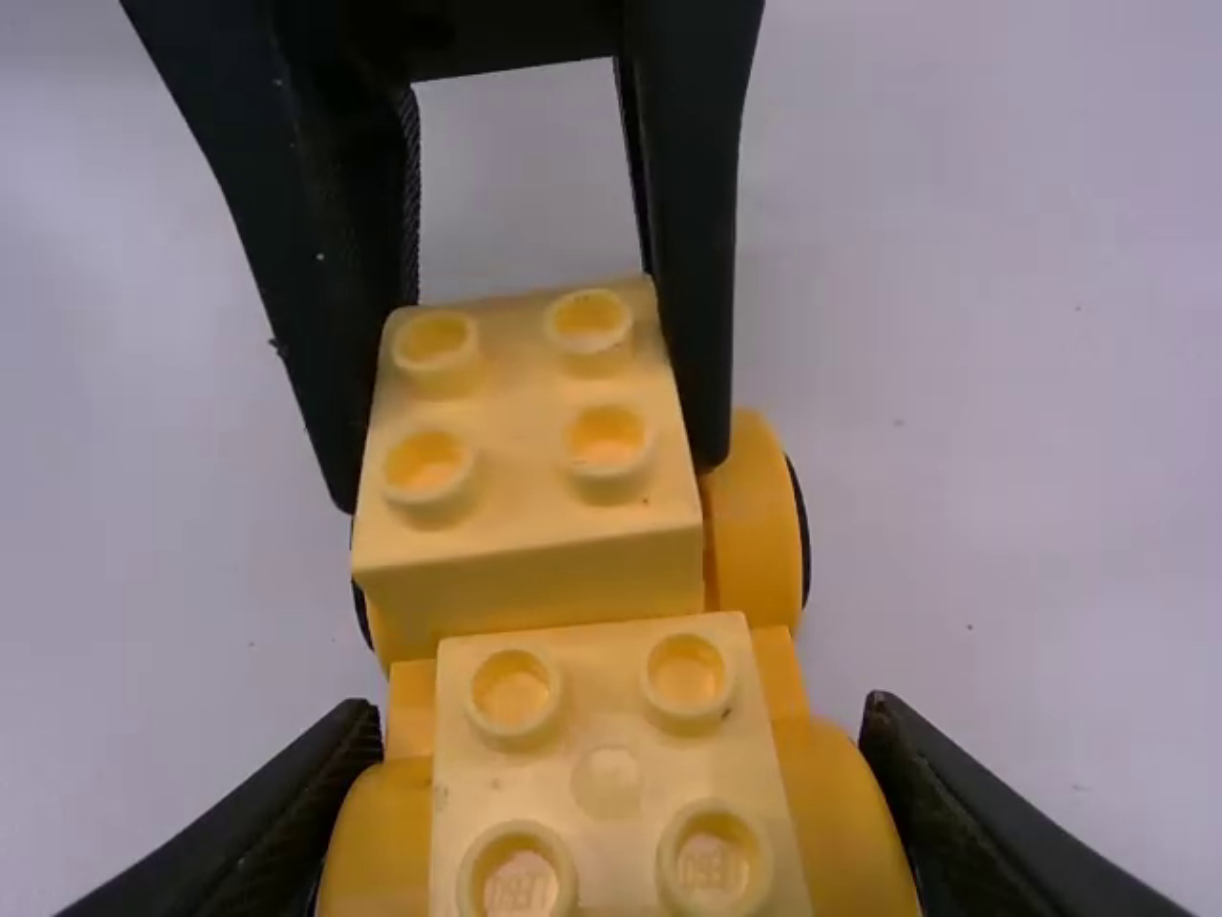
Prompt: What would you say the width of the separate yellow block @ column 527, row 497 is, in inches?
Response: around 1.3 inches

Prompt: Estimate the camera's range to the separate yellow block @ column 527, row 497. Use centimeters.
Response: around 7.6 centimeters

